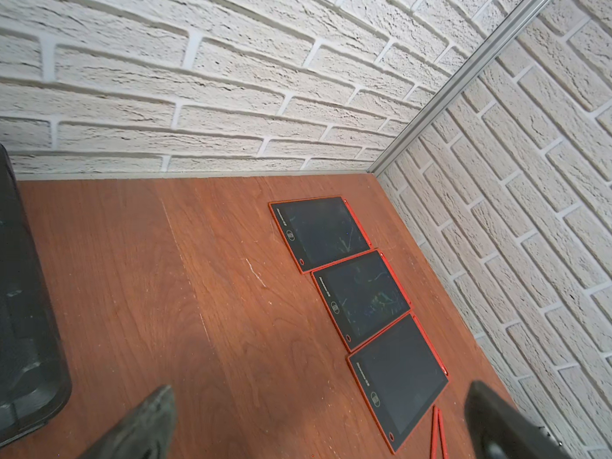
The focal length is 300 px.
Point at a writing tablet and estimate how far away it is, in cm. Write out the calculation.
Location: (319, 226)
Edge pixels: (310, 199), (333, 262)
Size in pixels = √((333 - 310)² + (262 - 199)²) = 67 px
Physical size ≈ 13.6 cm
Distance = focal length · physical size / size in pixels = 300 · 13.6 / 67 = 60.9 cm
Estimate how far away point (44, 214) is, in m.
0.35
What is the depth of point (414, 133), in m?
0.77
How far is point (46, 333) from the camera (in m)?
0.24
